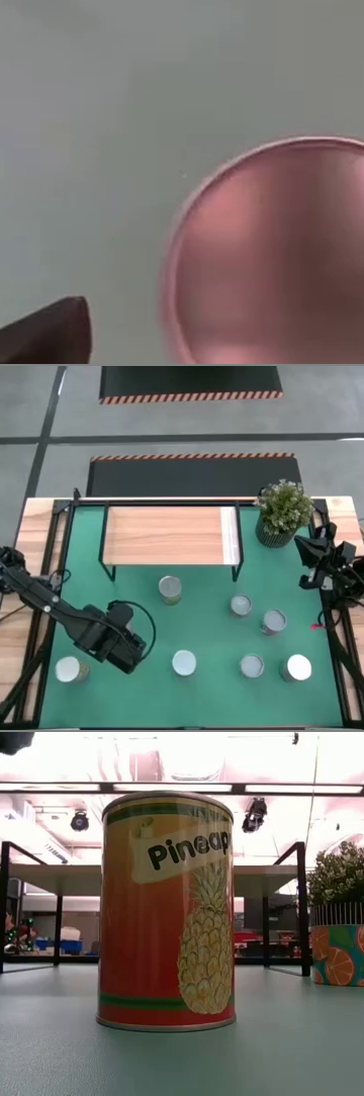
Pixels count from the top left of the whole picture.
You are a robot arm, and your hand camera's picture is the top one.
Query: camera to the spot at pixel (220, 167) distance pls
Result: 219mm.
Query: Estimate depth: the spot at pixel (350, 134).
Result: 212mm.
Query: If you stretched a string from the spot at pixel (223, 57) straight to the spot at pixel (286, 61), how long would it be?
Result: 23mm.
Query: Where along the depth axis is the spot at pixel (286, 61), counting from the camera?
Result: 216mm.
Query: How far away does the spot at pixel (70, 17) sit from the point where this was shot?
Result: 230mm.
